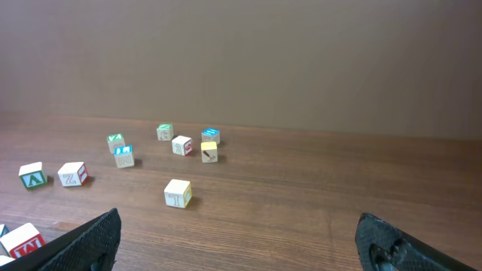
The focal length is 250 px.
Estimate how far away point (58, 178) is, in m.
0.44
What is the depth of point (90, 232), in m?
0.08
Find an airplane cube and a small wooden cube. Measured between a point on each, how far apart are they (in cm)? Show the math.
Airplane cube: at (181, 142), depth: about 49.9 cm
Small wooden cube: at (32, 176), depth: about 40.7 cm
Difference across the image: about 23.7 cm
Depth difference = 49.9 - 40.7 = 9.2 cm
Distance = sqrt(difference across the image^2 + depth difference^2) = sqrt(23.7^2 + 9.2^2) = 25.4 cm
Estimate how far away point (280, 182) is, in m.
0.42
